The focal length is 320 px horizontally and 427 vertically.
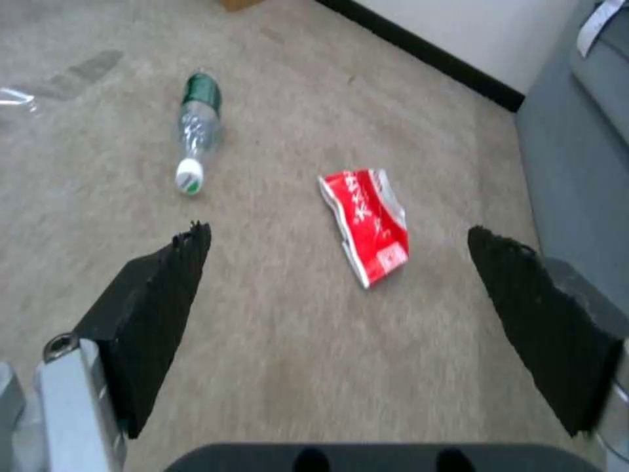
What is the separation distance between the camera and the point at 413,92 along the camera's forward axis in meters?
0.854

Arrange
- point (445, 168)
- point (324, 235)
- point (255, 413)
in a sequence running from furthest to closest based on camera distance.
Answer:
point (445, 168), point (324, 235), point (255, 413)

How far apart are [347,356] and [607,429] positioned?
0.274 meters

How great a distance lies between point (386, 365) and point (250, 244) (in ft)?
0.622

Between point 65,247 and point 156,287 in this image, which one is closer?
point 156,287

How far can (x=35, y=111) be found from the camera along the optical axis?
1.348 feet

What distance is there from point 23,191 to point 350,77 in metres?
0.652

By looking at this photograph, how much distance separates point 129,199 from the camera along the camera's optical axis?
37.3 cm

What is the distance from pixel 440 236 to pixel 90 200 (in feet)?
1.581

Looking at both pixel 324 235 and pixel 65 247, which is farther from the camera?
pixel 324 235

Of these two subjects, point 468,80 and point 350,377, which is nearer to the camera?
point 350,377

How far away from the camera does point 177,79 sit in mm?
553

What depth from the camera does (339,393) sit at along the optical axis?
0.312 m

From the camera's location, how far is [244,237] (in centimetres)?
39.2

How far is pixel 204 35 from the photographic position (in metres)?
0.682

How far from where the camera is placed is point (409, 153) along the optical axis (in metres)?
0.646

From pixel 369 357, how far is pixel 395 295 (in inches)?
3.46

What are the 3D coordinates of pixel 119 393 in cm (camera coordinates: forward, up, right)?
(7.1, -2.6, -4.4)

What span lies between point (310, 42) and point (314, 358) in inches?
27.88

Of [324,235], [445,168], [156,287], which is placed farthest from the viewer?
[445,168]

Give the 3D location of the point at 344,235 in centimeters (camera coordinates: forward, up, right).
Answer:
(43.3, 0.3, 3.8)

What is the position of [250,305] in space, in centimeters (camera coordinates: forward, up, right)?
(33.9, -5.4, -6.9)

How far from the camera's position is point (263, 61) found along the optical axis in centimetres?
69.5
